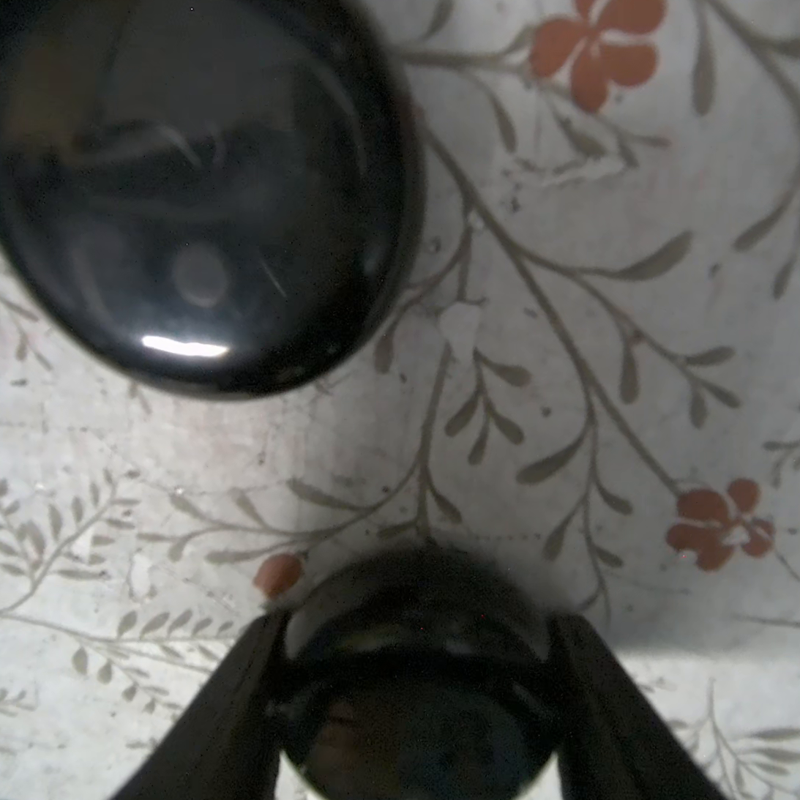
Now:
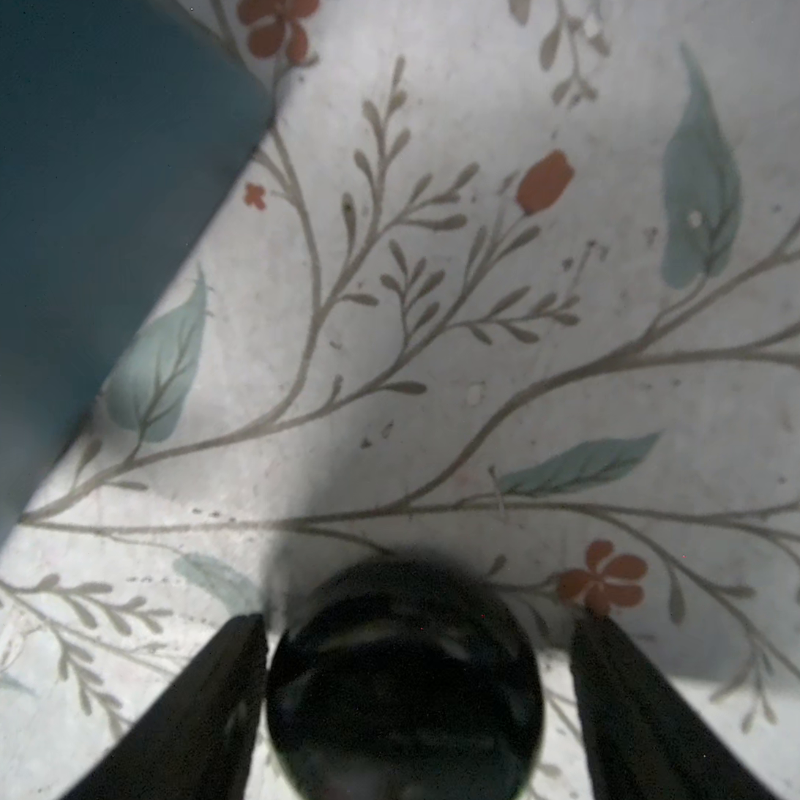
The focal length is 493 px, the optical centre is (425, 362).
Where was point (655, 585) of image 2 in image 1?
[675, 42]
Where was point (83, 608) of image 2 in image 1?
out of view
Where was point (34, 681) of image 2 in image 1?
out of view
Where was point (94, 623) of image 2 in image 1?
out of view
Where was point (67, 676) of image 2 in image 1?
out of view
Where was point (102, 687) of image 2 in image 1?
out of view
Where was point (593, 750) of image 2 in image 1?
on the gripper
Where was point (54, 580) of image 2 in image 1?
out of view
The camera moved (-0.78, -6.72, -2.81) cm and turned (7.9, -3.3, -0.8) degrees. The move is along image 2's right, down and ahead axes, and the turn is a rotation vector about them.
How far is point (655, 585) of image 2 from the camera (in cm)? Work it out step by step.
Same point in image 1: (675, 42)
Lens distortion: small, but non-square pixels can throw off triangulation
Estimated depth ≈ 9.2 cm
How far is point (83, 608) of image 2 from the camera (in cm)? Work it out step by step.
Same point in image 1: out of view, so can't triangulate
Estimated depth ≈ 10.3 cm
